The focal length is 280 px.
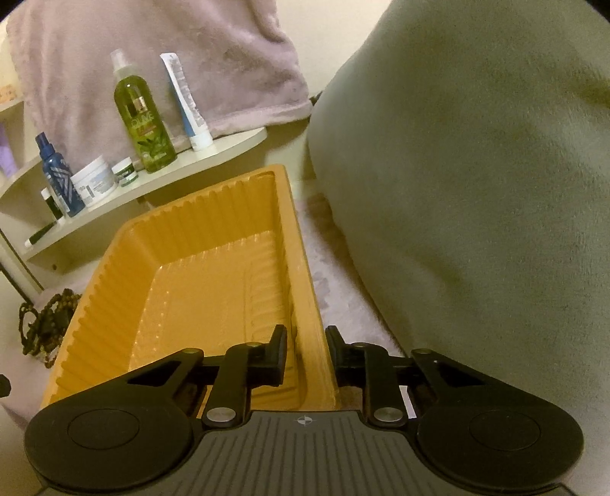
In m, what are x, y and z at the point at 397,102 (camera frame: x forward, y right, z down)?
(0.118, 0.047, -0.078)

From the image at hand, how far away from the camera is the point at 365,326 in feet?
0.640

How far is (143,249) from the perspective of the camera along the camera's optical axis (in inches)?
11.70

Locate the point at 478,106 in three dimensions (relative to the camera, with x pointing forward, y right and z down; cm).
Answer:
(7.7, 6.4, -5.7)

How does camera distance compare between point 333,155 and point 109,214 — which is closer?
point 333,155

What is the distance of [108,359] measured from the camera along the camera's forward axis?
0.635 feet

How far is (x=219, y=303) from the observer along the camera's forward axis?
0.814 ft

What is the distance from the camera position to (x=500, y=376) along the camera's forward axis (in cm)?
9.3

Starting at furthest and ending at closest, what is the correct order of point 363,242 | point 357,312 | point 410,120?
point 357,312 > point 363,242 > point 410,120

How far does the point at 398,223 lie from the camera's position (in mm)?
139

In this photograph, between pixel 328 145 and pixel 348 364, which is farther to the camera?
pixel 328 145

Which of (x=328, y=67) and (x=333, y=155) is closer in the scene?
(x=333, y=155)

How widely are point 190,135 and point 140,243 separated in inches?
5.76

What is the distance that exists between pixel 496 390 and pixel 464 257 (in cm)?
6.1

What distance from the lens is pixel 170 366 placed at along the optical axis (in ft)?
0.255

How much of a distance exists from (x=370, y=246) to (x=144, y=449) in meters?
0.161

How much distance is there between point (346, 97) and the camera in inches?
6.65

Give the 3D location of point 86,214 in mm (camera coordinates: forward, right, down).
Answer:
(306, -302, -66)

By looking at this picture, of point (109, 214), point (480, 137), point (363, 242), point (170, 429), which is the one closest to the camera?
point (170, 429)

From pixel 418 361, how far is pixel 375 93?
13.6 centimetres

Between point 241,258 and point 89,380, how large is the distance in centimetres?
19.2

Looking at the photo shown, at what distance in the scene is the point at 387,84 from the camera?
12.2cm

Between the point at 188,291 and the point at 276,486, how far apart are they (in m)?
0.261
